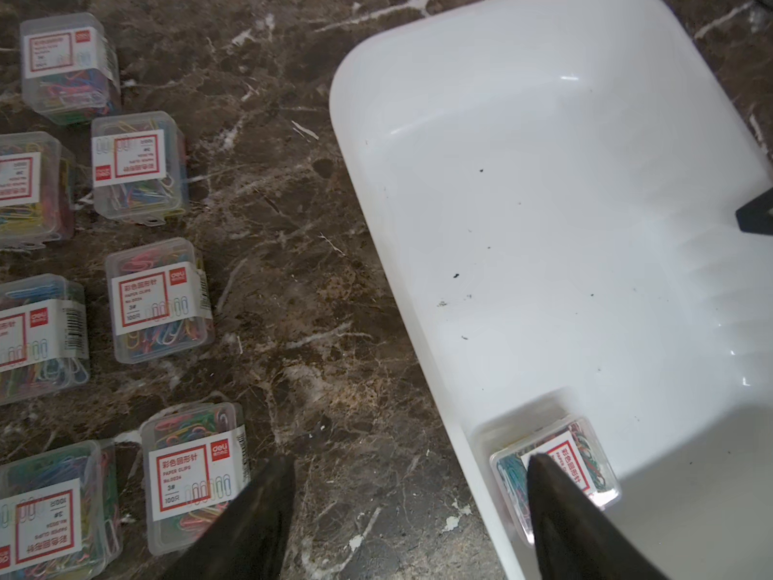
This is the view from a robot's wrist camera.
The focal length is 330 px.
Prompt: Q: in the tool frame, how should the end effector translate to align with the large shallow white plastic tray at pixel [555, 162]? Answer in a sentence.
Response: For the TCP to aim directly at the large shallow white plastic tray at pixel [555, 162], the required in-plane correction is 4.8 inches to the right and 2.1 inches up.

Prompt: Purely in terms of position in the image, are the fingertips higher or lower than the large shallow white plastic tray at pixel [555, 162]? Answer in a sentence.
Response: The fingertips are lower in the image.

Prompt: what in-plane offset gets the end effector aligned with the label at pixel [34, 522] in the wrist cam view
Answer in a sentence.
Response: The lateral and vertical move bringing the gripper in line with the label at pixel [34, 522] is 8.1 inches to the left and 3.9 inches down.

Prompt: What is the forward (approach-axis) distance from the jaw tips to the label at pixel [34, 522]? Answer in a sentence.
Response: Projected onto the approach axis, the distance from the fingertips to the label at pixel [34, 522] comes to 1.7 inches.

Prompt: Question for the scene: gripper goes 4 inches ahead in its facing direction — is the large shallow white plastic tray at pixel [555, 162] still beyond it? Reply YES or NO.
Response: YES

